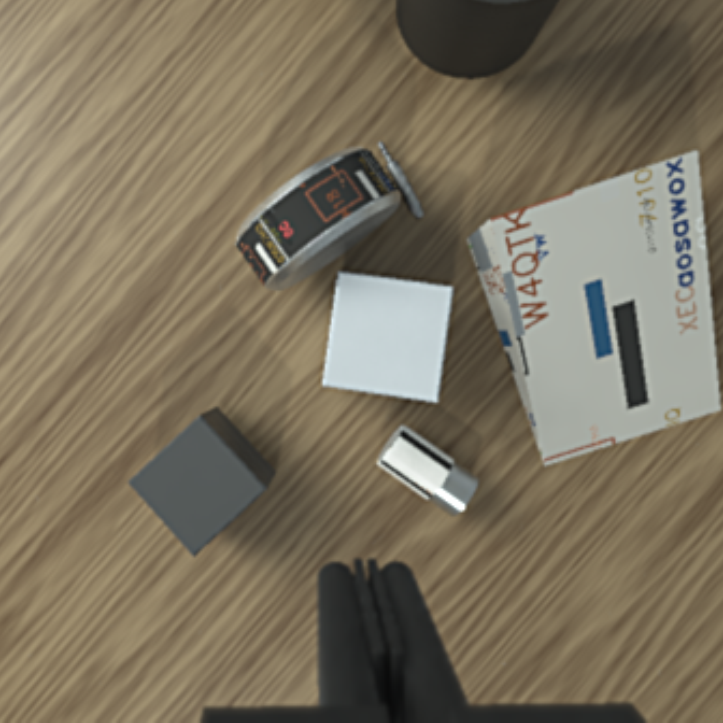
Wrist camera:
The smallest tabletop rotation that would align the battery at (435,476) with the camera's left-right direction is 35 deg.
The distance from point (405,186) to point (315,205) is 9.4 cm.
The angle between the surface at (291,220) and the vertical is 73 deg.
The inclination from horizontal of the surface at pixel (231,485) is 0 deg.
